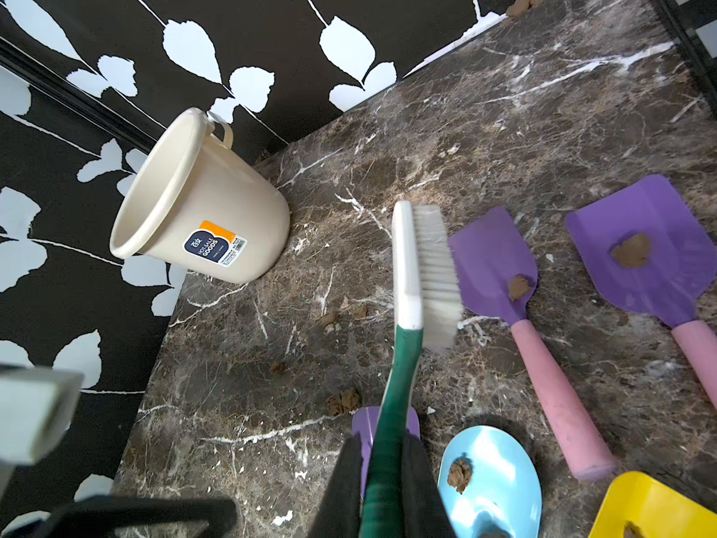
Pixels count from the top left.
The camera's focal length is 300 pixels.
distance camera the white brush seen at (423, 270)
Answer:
Around 13.5 cm.
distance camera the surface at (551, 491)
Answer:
Around 19.4 cm.
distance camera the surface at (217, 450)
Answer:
Around 43.0 cm.
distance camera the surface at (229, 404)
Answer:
Around 45.1 cm.
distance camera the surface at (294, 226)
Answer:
Around 51.9 cm.
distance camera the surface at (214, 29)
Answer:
Around 50.8 cm.
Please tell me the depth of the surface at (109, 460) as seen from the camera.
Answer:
62.7 cm from the camera.
